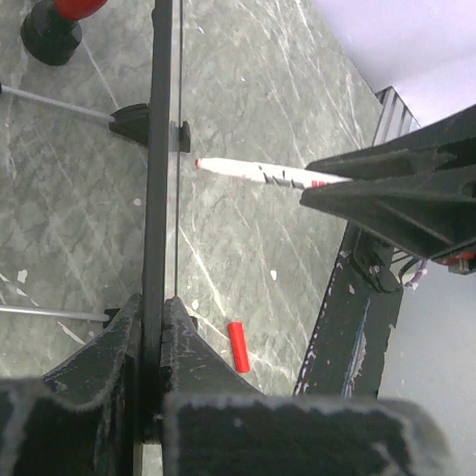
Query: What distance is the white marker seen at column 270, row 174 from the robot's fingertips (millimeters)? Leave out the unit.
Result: 115
